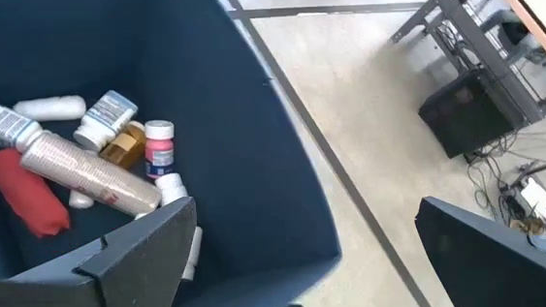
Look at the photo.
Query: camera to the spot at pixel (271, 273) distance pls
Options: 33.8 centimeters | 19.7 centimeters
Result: 33.8 centimeters
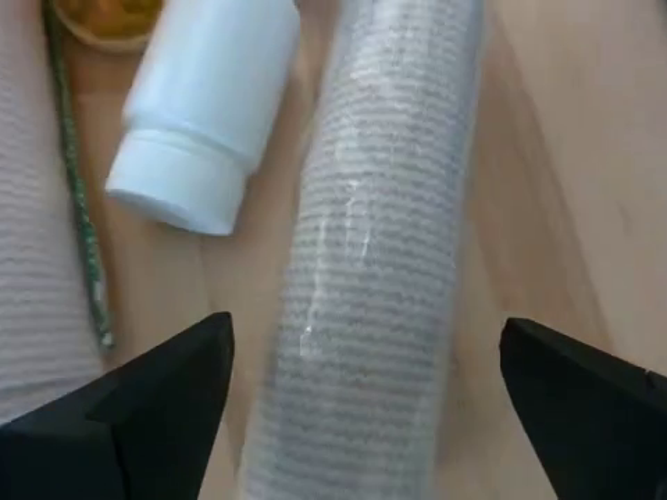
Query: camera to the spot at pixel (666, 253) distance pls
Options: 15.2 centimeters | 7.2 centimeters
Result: 15.2 centimeters
